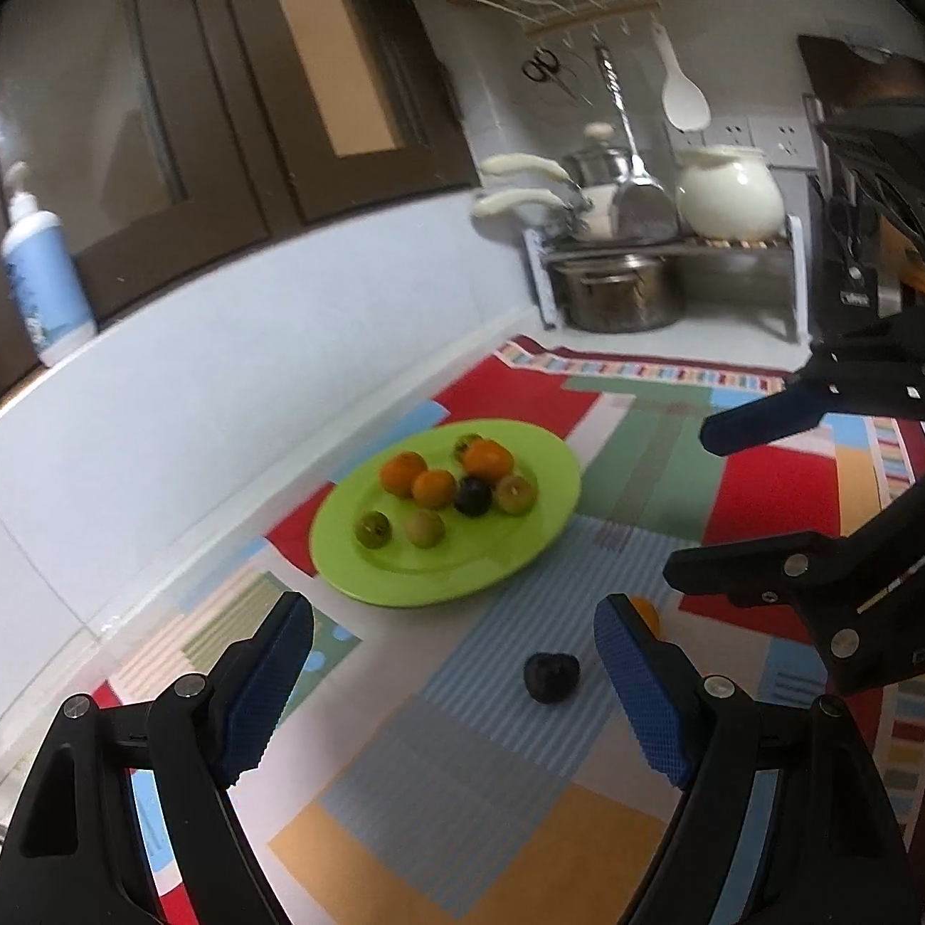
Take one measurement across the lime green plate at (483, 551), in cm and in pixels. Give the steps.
Actual span: about 21.4 cm
Edges: (316, 565), (576, 460)
Span in pixels = sqrt((576 - 316)^2 + (565 - 460)^2) = 280 px
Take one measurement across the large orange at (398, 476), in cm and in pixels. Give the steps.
Actual span: about 3.9 cm
Edges: (390, 492), (413, 452)
Span in pixels = sqrt((413 - 390)^2 + (492 - 452)^2) = 46 px
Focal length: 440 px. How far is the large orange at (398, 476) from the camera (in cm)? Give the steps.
Depth = focal length * actual span / span in pixels = 440 * 3.9 / 46 = 37.3 cm
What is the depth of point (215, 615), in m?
0.314
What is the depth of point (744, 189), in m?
0.342
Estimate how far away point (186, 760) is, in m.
0.050
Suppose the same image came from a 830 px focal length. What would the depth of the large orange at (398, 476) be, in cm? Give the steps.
Depth = focal length * actual span / span in pixels = 830 * 3.9 / 46 = 70.4 cm
